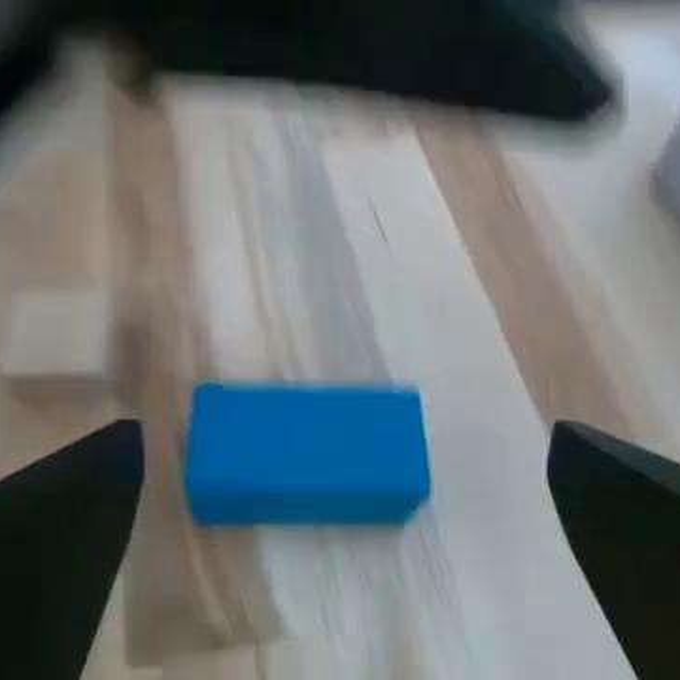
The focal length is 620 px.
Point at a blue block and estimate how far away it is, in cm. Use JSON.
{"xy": [306, 454], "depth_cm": 14.9}
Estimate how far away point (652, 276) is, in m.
0.23
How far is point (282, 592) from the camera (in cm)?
16.0
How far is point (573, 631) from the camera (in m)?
0.16
